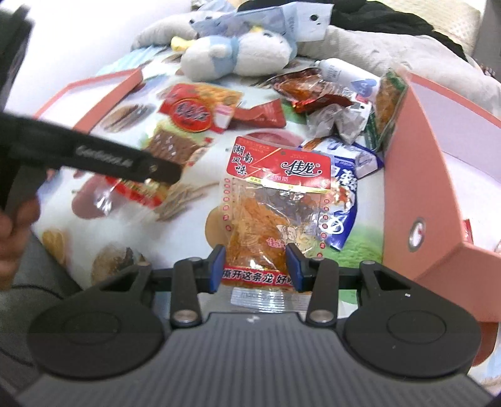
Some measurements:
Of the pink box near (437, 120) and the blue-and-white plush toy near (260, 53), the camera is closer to the pink box.
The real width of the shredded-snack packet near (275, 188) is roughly 8.2 centimetres.
